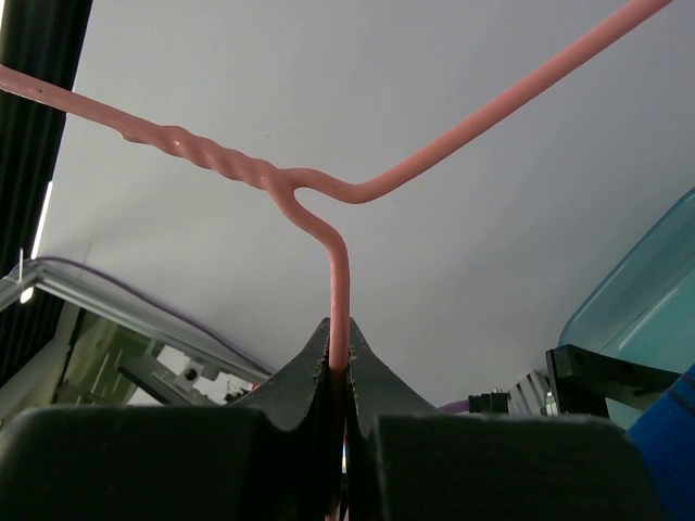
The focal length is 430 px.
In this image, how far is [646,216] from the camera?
658 millimetres

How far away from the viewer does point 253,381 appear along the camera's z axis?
33.59 inches

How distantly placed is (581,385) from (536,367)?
23.59 inches

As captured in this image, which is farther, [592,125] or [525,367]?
[525,367]

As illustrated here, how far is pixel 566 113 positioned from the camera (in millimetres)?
594

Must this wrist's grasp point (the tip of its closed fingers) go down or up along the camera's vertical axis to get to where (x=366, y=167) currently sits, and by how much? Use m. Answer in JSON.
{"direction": "up", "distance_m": 0.168}

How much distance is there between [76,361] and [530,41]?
510.7 centimetres

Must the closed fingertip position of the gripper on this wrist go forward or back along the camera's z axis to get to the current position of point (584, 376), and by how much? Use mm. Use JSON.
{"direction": "forward", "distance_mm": 116}

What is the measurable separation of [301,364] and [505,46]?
23.52 inches

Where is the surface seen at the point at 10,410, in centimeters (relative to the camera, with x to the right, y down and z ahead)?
(-296.5, 129.0, 369.9)

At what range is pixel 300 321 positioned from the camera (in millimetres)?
809

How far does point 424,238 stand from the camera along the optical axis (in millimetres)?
704

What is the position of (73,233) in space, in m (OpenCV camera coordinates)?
(-0.488, -0.054, 0.750)

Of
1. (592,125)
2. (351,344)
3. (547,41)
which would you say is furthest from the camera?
(592,125)

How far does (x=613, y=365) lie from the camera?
0.900 ft

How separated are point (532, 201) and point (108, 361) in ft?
16.632

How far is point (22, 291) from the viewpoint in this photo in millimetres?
733

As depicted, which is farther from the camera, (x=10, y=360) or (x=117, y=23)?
(x=10, y=360)

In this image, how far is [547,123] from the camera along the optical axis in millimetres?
602

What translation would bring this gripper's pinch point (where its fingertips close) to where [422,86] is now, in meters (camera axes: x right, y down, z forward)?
(0.109, -0.269, 0.442)

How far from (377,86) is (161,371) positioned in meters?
0.628

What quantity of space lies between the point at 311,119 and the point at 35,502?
25.15 inches

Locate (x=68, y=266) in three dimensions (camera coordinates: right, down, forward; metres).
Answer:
(-0.518, 0.004, 0.784)

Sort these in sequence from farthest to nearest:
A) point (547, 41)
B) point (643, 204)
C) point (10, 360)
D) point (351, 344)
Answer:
point (10, 360) → point (643, 204) → point (547, 41) → point (351, 344)

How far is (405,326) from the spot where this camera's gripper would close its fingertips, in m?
0.661

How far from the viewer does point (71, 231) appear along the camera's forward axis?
748mm

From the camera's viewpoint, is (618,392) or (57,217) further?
(57,217)
